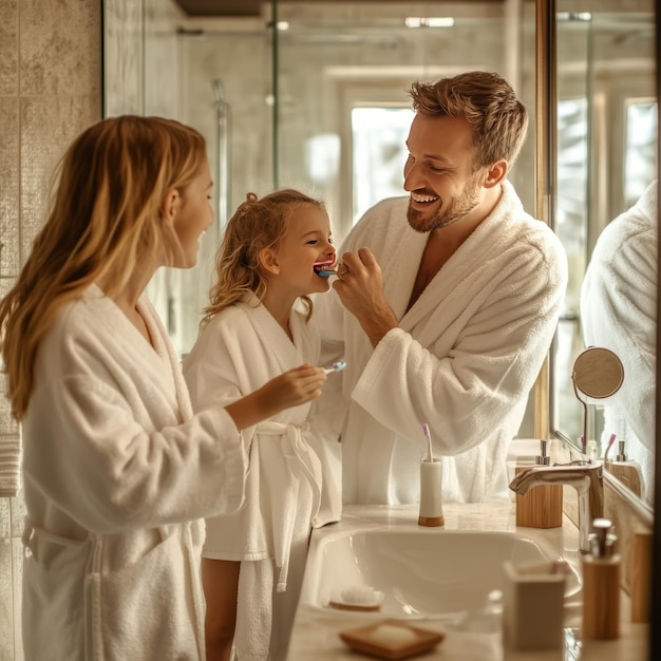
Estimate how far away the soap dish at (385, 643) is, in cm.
103.1
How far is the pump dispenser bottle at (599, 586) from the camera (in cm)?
103.4
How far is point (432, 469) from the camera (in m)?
1.582
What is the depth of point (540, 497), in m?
1.574
